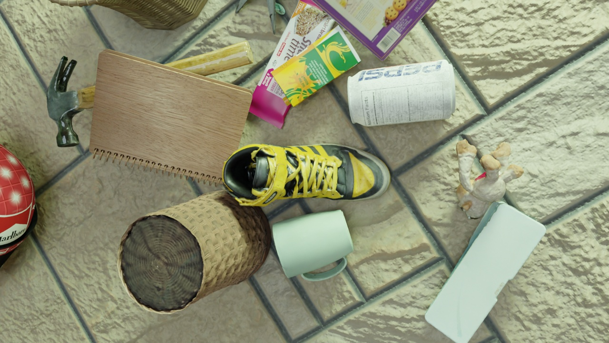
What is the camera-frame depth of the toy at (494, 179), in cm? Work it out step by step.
Edge pixels: (469, 143), (470, 219)
Real span across the view: about 10.2 cm
Apparent span = sqrt((470 - 469)^2 + (219 - 143)^2) = 76 px
Focal length: about 440 px
Depth = focal length * real span / apparent span = 440 * 10.2 / 76 = 59.1 cm
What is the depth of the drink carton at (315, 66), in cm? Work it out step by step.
Edge pixels: (281, 89), (350, 42)
Real span across the view: about 12.1 cm
Apparent span = sqrt((350 - 281)^2 + (89 - 42)^2) = 83 px
Depth = focal length * real span / apparent span = 440 * 12.1 / 83 = 64.1 cm
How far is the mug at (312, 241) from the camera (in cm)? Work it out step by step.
Edge pixels: (278, 257), (351, 237)
Real span across the view: about 11.2 cm
Apparent span = sqrt((351 - 278)^2 + (257 - 237)^2) = 76 px
Depth = focal length * real span / apparent span = 440 * 11.2 / 76 = 64.8 cm
